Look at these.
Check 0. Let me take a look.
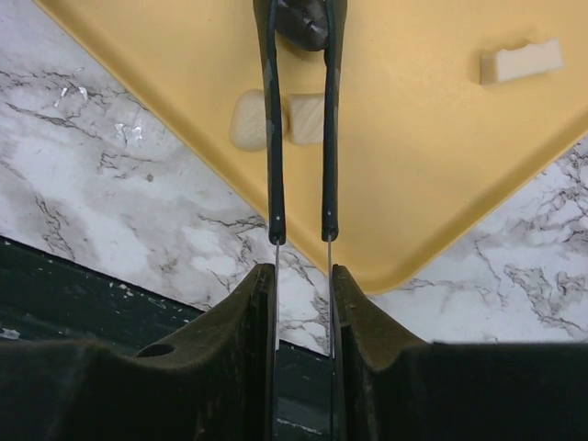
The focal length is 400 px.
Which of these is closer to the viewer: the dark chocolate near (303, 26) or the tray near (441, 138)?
The dark chocolate.
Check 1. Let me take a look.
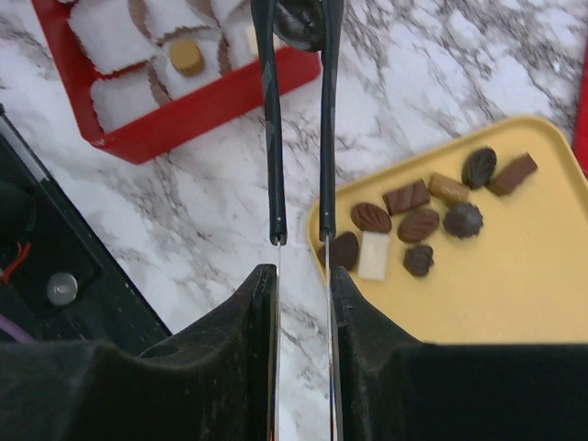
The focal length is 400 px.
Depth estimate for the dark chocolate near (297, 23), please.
About 159 mm.
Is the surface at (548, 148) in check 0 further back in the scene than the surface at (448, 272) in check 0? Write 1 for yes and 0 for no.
0
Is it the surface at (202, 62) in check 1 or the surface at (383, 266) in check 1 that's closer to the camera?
The surface at (383, 266) in check 1.
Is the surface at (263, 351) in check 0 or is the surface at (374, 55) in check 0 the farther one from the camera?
The surface at (374, 55) in check 0.
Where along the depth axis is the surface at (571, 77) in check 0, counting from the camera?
About 217 mm.
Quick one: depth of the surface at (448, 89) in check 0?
About 218 mm.
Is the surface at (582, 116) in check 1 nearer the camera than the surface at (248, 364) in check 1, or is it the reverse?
The surface at (248, 364) in check 1.
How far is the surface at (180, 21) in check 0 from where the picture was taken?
About 203 mm.
